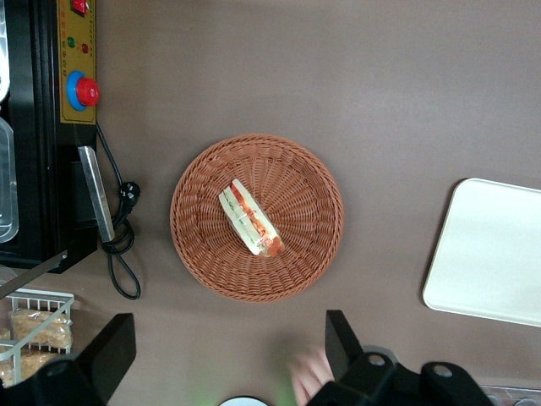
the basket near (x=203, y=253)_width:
29.3 centimeters
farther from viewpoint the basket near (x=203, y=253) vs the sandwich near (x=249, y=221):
the basket
